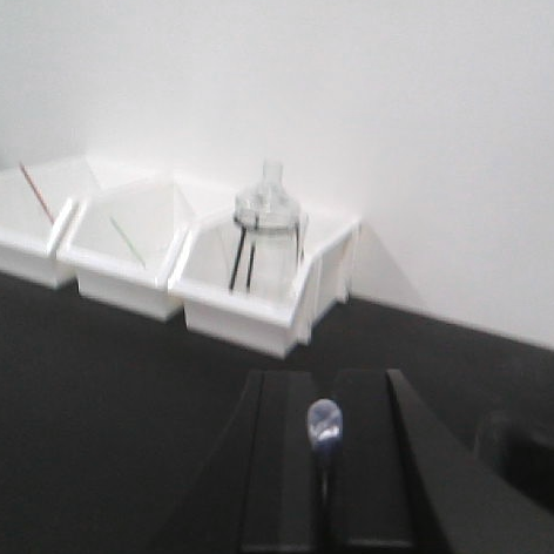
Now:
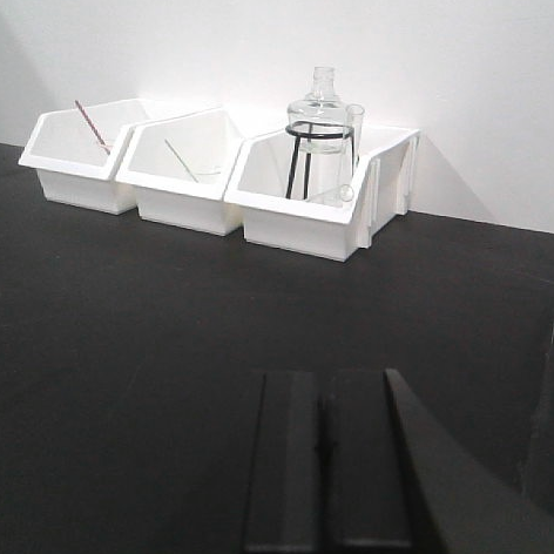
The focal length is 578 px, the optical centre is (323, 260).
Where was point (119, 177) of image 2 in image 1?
[60, 254]
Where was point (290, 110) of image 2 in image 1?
[238, 200]
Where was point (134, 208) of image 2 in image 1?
[74, 283]
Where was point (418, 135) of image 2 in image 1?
[360, 223]
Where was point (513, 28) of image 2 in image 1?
[454, 141]
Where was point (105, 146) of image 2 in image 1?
[48, 213]
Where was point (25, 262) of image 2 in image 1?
out of view
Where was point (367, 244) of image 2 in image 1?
[307, 340]
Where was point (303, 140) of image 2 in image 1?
[249, 232]
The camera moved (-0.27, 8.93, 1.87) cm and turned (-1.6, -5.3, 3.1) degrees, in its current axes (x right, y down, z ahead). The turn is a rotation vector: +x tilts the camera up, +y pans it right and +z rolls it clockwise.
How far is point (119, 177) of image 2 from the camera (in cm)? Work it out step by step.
Same point in image 1: (60, 254)
Lens distortion: small
With the camera's turn undone = (60, 254) rotated by (1.6, 5.3, -3.1) degrees = (122, 251)
Shift in y = 251 - 177 = 74 px
Pixels from centre = 251 - 260 = -9 px
Depth = (focal length * move down - pixels from centre * move ahead) / shift = (578 * 8.93 - (-9) * 1.87) / 74 = (5161.54 - (-16.83)) / 74 = 5178.37 / 74 = 70.0 cm
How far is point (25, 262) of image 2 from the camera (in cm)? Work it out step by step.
Same point in image 1: out of view, so can't triangulate
Depth by eye ≈ 61.9 cm
